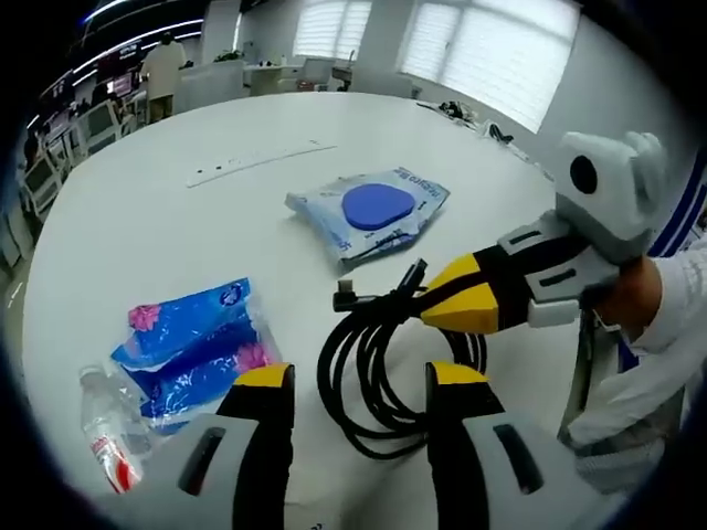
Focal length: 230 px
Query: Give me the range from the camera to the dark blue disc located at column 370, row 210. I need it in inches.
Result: 10.8 in
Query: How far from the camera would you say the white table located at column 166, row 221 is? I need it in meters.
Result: 0.216 m
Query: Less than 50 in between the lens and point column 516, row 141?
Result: no
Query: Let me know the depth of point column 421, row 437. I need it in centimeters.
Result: 13.7 cm
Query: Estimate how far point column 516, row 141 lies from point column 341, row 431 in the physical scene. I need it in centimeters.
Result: 241.5 cm
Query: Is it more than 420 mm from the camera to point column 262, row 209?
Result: no
